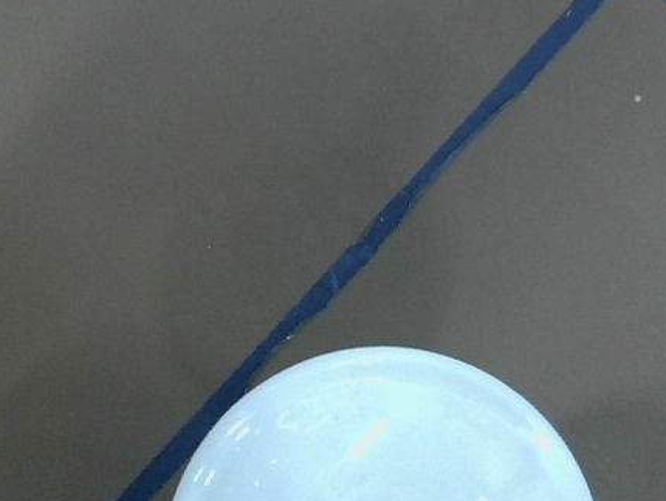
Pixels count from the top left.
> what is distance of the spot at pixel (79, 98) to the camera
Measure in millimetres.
268 mm or so.
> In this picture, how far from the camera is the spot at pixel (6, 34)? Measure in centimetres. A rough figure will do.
Somewhere near 27 cm.
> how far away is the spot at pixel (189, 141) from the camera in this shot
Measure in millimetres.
Roughly 269 mm.
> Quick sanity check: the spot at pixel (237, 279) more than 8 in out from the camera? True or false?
true
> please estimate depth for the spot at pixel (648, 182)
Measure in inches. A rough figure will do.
Looks like 11 in.
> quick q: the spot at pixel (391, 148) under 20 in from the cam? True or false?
true
